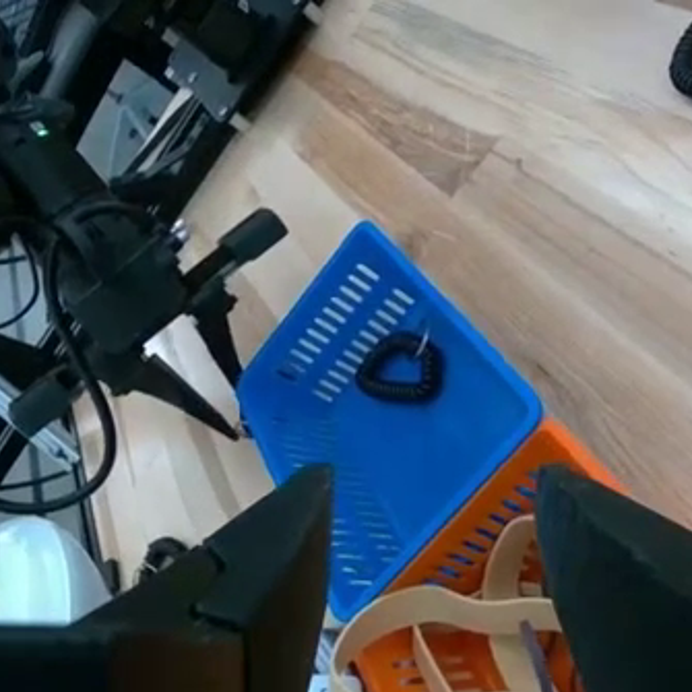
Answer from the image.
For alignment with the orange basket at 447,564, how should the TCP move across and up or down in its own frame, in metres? Go 0.016 metres to the right and 0.096 metres down.
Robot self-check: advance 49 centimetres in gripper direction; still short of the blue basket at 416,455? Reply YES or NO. NO
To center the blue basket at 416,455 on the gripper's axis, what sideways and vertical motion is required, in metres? In the end effector's frame, pointing the fingers straight at the blue basket at 416,455 calls for a shift of 0.010 metres to the right and 0.096 metres down.
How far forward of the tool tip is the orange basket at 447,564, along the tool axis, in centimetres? Around 11.1 centimetres to go.
